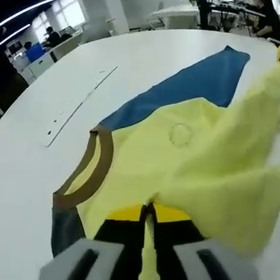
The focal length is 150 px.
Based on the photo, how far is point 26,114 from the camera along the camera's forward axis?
0.404 meters

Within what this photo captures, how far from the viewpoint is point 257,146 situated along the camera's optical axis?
136 mm

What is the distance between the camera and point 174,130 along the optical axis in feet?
0.652

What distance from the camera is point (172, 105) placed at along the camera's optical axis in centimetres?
22.0

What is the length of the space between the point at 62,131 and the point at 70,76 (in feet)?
0.957

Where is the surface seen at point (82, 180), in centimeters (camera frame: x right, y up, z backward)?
(-7.7, -5.3, -18.5)

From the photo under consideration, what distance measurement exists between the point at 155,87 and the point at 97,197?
8.62 inches

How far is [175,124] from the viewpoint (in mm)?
204

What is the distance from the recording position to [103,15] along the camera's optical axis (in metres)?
2.881

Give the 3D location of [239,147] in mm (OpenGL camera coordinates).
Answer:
(106, -8, -136)

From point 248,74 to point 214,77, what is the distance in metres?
0.098

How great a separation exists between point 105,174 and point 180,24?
2405 millimetres

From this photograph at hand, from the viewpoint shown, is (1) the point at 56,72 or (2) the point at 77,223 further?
(1) the point at 56,72

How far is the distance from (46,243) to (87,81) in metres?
0.397

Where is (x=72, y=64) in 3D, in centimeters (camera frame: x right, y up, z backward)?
(-30.3, 33.5, -56.6)

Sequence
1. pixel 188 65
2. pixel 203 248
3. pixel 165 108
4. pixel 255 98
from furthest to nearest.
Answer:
pixel 188 65
pixel 165 108
pixel 255 98
pixel 203 248

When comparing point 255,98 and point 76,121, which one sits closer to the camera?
point 255,98

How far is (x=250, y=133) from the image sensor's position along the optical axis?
0.139 metres

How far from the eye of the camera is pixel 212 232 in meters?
0.093

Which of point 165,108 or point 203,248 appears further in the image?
point 165,108

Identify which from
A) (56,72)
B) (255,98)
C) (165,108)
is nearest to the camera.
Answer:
(255,98)

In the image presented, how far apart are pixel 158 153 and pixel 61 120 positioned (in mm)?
239

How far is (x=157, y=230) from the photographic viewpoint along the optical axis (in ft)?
0.246
